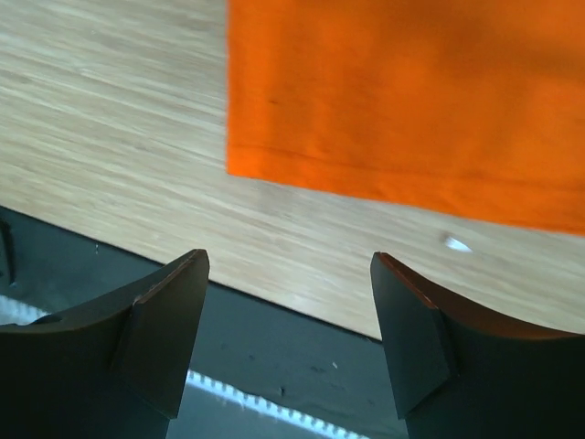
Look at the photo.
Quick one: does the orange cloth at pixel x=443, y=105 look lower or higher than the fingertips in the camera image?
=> The orange cloth at pixel x=443, y=105 is higher in the camera image.
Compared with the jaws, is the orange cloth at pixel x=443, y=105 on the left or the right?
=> Right, that's it.
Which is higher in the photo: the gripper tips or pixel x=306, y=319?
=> The gripper tips are higher in the photo.
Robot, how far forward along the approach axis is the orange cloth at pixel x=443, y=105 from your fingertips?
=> 0.086 m more.
